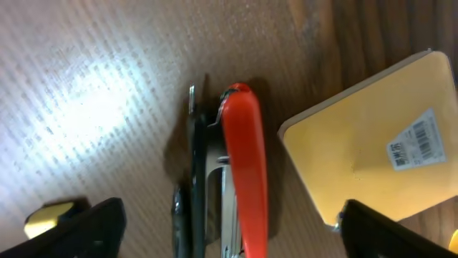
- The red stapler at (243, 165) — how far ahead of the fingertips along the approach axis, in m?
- 0.014 meters
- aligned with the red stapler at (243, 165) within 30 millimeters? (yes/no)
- yes
